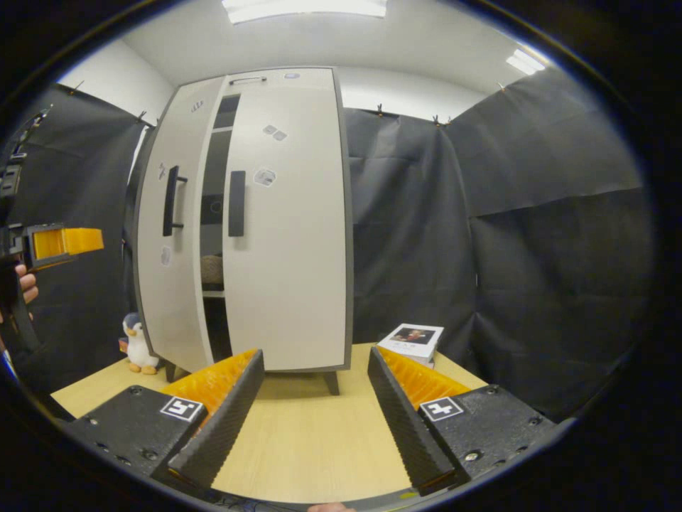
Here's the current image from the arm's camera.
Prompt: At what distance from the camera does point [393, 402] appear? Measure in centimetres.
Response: 8.9 cm

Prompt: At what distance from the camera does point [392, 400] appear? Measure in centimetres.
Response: 9.0 cm

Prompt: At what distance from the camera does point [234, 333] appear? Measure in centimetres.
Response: 40.0 cm

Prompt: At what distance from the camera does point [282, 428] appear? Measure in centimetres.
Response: 32.4 cm

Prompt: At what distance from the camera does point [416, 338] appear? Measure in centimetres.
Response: 67.4 cm

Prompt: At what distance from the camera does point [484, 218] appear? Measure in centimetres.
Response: 95.7 cm

